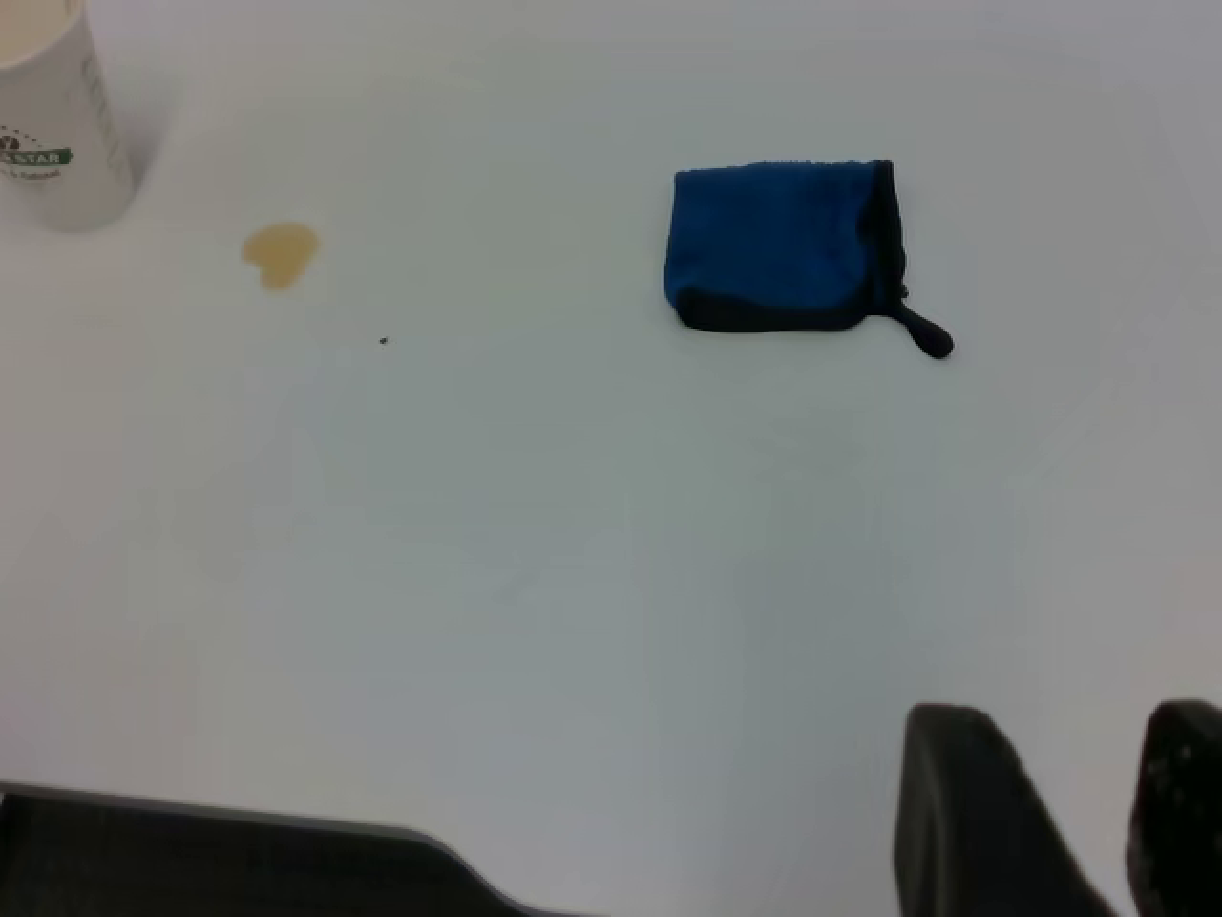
required jaw opening for the stain at pixel (279, 253): 1.5 inches
camera-to-stain at pixel (279, 253) distance: 25.1 inches
the rag at pixel (772, 243) z-depth: 24.5 inches
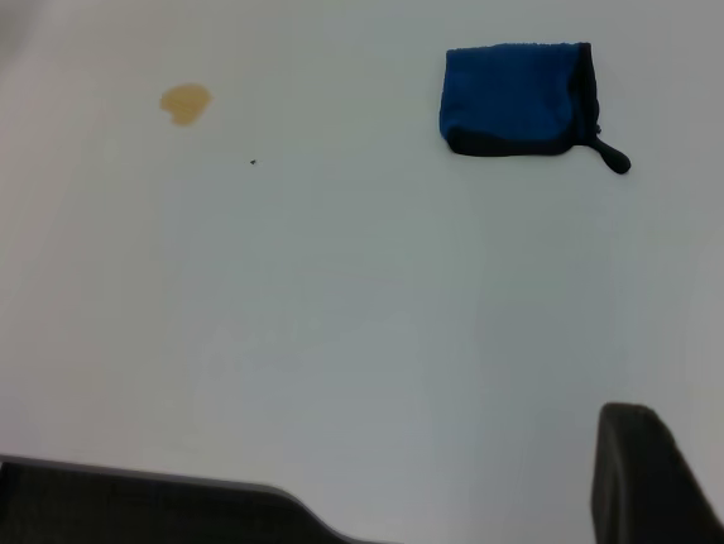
required jaw opening for the tea stain at pixel (183, 103): 1.6 inches
camera-to-blue rag at pixel (514, 98) distance: 24.5 inches
the tea stain at pixel (183, 103) z-depth: 25.1 inches
